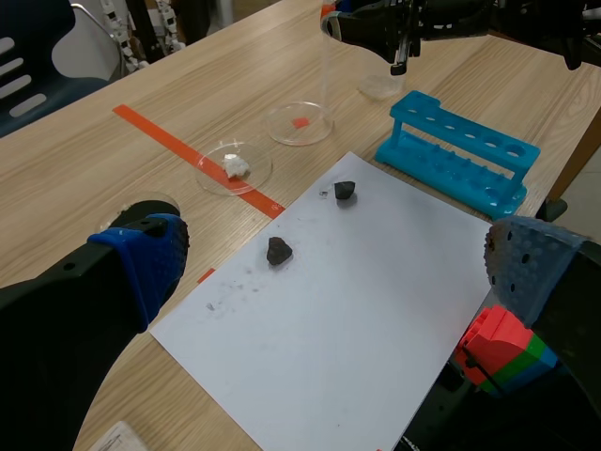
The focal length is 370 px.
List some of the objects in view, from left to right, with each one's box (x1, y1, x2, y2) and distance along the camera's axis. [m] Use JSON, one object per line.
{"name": "dark blue chair", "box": [0, 0, 113, 138], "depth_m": 1.023}
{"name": "clear petri dish", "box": [96, 192, 180, 232], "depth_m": 0.407}
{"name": "white paper sheet", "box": [152, 154, 489, 451], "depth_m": 0.321}
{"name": "clear petri dish", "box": [194, 140, 272, 195], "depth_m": 0.441}
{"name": "white chunk", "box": [223, 154, 250, 179], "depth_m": 0.429}
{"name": "clear petri dish", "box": [265, 101, 333, 146], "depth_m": 0.500}
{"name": "black rock", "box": [267, 237, 293, 266], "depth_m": 0.354}
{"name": "black rock", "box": [334, 181, 355, 200], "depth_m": 0.400}
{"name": "clear plastic cup", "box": [358, 48, 405, 101], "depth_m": 0.521}
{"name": "blue test tube rack", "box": [376, 91, 540, 220], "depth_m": 0.396}

